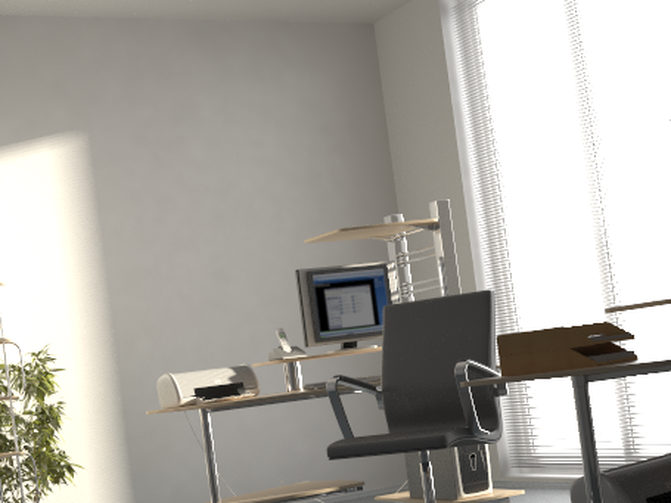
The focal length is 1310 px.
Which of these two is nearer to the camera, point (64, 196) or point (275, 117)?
point (64, 196)

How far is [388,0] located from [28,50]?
213 cm

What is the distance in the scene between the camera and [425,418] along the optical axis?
5175mm

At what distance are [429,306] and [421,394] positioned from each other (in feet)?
1.20

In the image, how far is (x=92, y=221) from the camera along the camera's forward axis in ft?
24.8

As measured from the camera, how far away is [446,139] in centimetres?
787

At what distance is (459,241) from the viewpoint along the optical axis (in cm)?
782

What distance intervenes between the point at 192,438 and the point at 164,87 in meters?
2.06

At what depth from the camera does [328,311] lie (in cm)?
634

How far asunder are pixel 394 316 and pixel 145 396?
2.63 metres

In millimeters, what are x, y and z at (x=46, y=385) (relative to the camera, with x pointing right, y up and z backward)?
(-1465, -687, -6779)

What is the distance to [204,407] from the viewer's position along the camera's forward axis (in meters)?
5.73

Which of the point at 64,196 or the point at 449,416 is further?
the point at 64,196

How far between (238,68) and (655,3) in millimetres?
2822

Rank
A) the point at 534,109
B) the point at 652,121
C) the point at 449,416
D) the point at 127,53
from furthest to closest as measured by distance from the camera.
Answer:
the point at 127,53 → the point at 534,109 → the point at 652,121 → the point at 449,416

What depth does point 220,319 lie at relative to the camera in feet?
25.6

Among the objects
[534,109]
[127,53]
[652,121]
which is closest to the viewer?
[652,121]

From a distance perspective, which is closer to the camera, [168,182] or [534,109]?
[534,109]

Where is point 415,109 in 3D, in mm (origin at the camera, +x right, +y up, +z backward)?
(498, 877, -8172)

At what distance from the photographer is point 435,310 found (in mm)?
5256

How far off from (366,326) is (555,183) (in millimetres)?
1548

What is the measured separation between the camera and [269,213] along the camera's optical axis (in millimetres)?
8049

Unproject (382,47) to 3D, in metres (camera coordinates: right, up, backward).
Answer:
(0.31, 1.30, -8.47)
